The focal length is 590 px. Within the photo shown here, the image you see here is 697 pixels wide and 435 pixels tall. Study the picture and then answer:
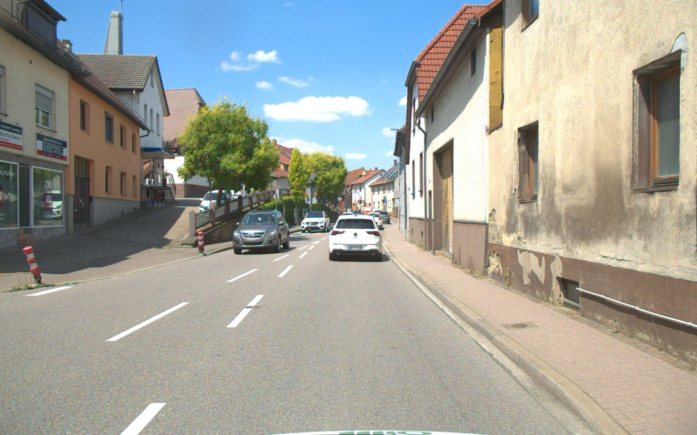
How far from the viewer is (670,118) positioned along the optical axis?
19.7ft

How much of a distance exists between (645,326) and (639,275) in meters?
0.50

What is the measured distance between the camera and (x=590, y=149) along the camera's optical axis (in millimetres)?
7317

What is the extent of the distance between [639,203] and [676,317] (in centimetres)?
121

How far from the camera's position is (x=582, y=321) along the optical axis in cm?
728

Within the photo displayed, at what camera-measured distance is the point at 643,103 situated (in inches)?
244

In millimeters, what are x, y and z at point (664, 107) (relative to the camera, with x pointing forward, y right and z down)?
(6106, 3233, -1058)

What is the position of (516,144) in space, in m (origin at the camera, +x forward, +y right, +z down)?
(10.27, 2.84, -1.17)

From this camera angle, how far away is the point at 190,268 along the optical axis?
17.0 meters

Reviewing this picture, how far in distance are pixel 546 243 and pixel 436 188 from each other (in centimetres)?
1165

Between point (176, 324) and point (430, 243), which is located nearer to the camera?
point (176, 324)

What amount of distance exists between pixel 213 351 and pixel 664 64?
5.52 m

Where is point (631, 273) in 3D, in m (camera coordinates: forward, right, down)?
(6.34, 3.00, 0.61)

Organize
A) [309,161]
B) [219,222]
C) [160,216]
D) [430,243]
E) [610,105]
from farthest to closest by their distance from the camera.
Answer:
[309,161]
[160,216]
[219,222]
[430,243]
[610,105]

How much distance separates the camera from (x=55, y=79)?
23397 mm

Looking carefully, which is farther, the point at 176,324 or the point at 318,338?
the point at 176,324

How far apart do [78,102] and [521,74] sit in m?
21.9

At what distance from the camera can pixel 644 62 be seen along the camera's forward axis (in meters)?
6.09

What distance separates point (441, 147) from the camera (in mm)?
18863

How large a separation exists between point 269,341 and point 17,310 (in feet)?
17.4

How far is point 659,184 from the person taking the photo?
20.1 ft

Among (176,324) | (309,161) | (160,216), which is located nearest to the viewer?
(176,324)

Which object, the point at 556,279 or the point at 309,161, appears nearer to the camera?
the point at 556,279
